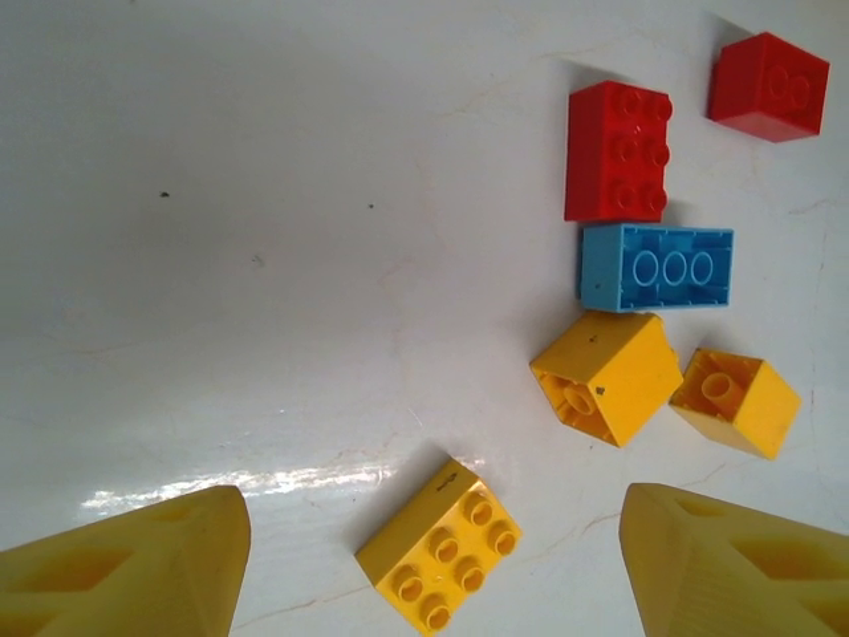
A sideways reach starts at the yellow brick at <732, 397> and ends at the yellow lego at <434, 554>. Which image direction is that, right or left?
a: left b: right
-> a
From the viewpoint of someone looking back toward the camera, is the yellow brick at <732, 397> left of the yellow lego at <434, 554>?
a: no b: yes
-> b
